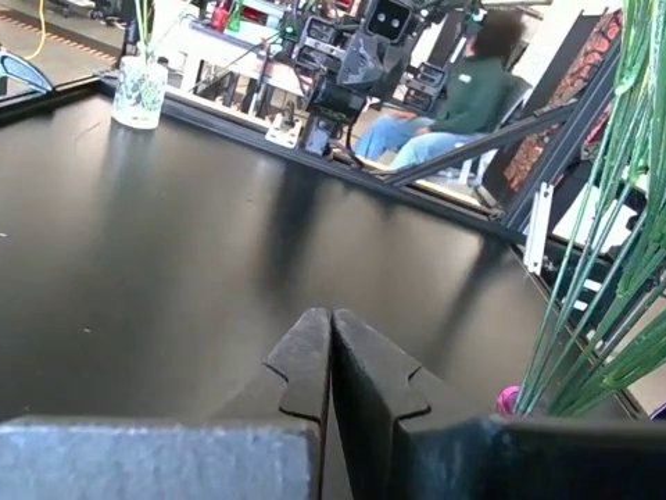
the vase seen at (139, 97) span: 9.2 centimetres
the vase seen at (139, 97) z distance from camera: 62.7 centimetres
